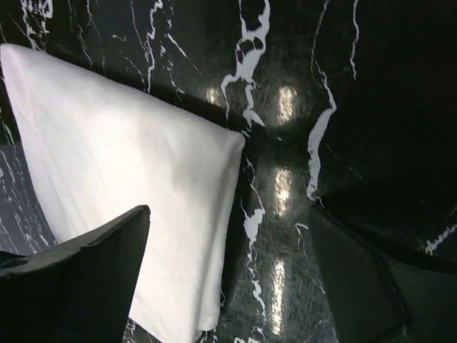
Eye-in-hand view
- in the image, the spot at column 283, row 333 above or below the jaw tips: below
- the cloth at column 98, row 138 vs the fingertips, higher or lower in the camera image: higher
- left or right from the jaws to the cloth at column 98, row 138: left
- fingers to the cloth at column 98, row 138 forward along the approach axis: 2.6 in
